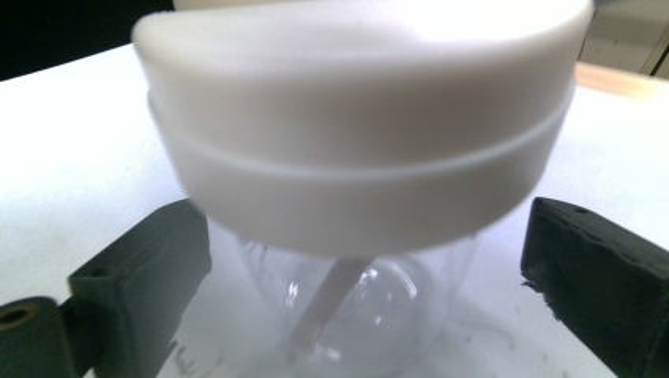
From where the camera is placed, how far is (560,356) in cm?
12.9

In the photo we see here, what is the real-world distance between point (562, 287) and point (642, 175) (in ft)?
0.605

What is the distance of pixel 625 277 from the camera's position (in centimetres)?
6.5

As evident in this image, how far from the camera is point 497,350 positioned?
0.430ft

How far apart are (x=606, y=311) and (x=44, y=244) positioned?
0.227 m

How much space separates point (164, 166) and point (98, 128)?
0.272ft

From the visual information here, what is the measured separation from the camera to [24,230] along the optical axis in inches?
7.13

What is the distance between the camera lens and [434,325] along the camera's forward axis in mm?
140

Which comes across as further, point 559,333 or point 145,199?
point 145,199

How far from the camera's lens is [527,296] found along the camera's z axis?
14.7cm

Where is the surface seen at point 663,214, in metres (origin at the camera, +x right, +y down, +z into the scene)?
(0.174, 0.014, 0.180)

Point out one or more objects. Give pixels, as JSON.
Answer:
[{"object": "white-lidded clear plastic container", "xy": [360, 158]}]

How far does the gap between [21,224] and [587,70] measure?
0.436 m

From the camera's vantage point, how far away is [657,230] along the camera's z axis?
173 mm

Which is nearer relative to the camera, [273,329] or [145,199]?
[273,329]

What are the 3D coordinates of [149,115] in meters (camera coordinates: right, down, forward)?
(-0.143, -0.056, 0.264)

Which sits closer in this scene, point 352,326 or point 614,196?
point 352,326

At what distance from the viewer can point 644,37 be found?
1.097 meters
